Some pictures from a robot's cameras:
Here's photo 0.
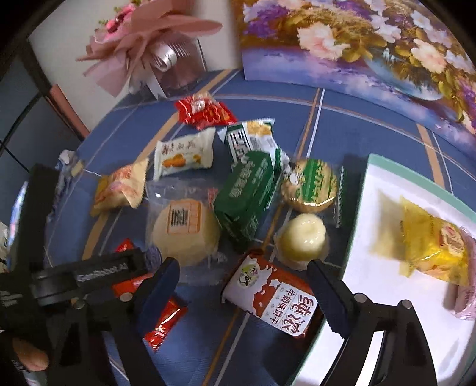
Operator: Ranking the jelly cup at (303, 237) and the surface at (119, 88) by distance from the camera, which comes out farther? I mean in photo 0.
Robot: the surface at (119, 88)
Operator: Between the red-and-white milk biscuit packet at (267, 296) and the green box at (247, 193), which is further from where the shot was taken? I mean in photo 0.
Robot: the green box
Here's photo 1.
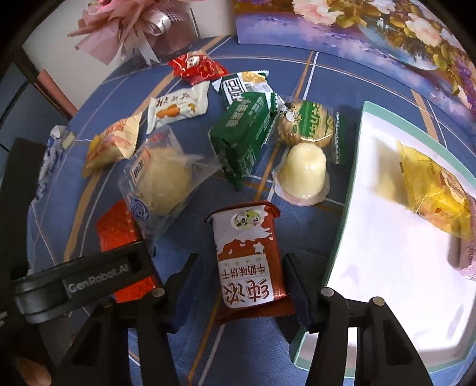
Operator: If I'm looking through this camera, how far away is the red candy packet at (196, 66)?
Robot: 18.5 cm
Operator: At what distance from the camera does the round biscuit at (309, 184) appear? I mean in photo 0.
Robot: 15.0 cm
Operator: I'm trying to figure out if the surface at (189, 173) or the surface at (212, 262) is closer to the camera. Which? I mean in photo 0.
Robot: the surface at (212, 262)
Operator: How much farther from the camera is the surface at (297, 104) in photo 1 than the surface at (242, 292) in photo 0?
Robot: 3.4 cm
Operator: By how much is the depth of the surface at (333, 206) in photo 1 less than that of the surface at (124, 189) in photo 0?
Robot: 4.6 cm
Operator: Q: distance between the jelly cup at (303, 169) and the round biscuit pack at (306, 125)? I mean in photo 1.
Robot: 5.4 cm
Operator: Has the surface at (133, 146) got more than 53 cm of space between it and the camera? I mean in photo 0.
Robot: nope
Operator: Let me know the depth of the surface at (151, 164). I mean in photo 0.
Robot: 23.7 cm
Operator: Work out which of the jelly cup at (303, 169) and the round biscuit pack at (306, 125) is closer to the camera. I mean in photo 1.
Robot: the jelly cup
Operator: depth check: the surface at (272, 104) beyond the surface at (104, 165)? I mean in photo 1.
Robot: nope
